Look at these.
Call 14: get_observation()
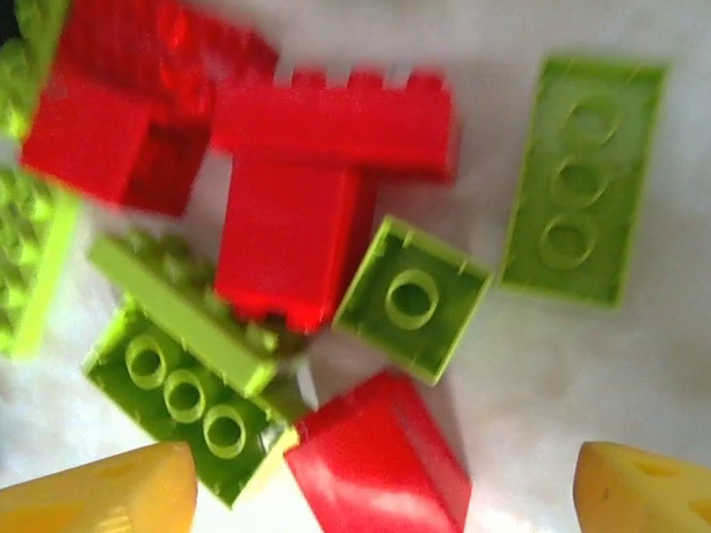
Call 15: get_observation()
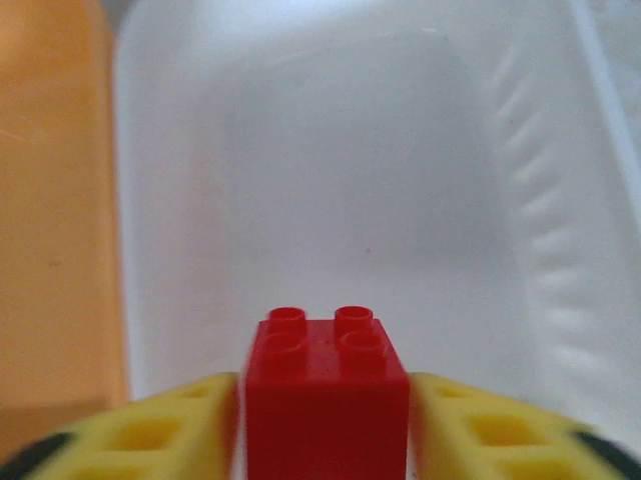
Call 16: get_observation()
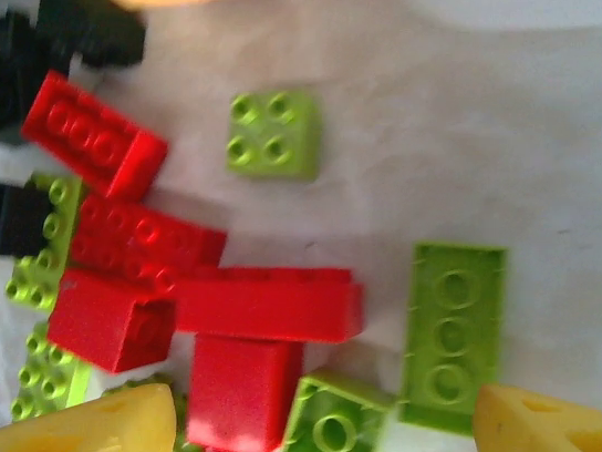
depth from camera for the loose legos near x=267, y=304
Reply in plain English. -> About 6 inches.
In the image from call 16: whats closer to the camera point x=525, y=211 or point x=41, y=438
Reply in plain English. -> The closer one is point x=41, y=438.
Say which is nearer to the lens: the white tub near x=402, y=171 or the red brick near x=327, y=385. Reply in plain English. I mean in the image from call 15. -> It looks like the red brick is nearer.
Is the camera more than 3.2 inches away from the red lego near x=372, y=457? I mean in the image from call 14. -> yes
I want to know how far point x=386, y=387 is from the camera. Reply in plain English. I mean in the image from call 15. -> 3 inches or so.
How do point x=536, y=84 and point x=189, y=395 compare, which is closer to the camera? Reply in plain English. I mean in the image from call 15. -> The nearer one is point x=189, y=395.
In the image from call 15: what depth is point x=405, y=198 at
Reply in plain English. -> 7 inches, roughly.
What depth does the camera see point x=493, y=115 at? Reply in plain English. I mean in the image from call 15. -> Depth: 7 inches.
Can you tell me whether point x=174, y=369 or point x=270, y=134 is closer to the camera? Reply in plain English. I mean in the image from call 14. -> It looks like point x=270, y=134 is nearer.
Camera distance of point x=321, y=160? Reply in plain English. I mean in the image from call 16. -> Depth: 7 inches.
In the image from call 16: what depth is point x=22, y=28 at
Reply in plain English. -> It's 8 inches away.
